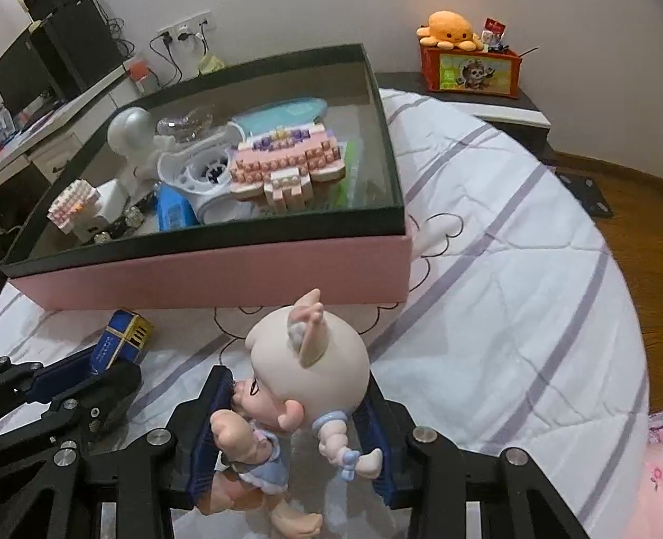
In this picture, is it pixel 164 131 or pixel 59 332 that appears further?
pixel 164 131

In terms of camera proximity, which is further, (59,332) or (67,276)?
(59,332)

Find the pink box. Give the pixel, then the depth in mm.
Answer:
(216,270), 137 mm

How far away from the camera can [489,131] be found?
0.747 feet

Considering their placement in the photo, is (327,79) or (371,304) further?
(327,79)

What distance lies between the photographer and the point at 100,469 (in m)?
0.054

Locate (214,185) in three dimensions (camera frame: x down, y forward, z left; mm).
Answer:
(-49, 175, 66)

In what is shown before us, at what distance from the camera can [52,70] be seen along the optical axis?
0.674 meters

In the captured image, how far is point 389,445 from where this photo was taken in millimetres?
74

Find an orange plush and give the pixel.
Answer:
[449, 29]

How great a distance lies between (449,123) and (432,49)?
823mm

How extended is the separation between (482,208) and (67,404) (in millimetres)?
236

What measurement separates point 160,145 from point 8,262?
0.164m

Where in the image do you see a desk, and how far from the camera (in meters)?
(47, 143), 0.732 meters

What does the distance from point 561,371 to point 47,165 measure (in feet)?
4.564

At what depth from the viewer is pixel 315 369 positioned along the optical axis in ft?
0.282

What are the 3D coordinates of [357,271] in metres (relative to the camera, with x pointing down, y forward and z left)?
(0.001, 0.134, -0.011)

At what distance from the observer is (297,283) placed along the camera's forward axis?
0.143m

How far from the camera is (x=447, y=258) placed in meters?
0.161

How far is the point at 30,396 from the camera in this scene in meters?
0.098
